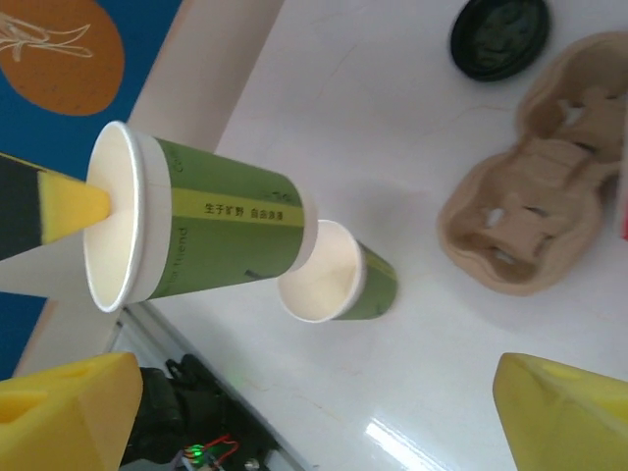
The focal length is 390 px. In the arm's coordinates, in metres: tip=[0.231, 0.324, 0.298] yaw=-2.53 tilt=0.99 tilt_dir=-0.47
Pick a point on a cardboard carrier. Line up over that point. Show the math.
Cardboard carrier: pixel (535, 196)
Spot straight below the gripper: (521, 378)
Error right in the image ~ 0.039 m
Error up in the image ~ 0.141 m
Image right, in the arm's axes = (cos(yaw), sin(yaw)) = (cos(-2.53), sin(-2.53)) = (-0.819, -0.574)
Image up, in the arm's axes = (-sin(yaw), cos(yaw)) = (0.574, -0.819)
Move = error right * image right + error up * image up = 0.039 * (-0.819, -0.574) + 0.141 * (0.574, -0.819) = (0.049, -0.138) m
Target = tip + move = (0.231, 0.324) + (0.049, -0.138) = (0.280, 0.186) m
Distance to move = sqrt(0.049**2 + (-0.138)**2) = 0.146 m
Lined up before moving (within 0.02 m)? 0.146 >= 0.02, so no
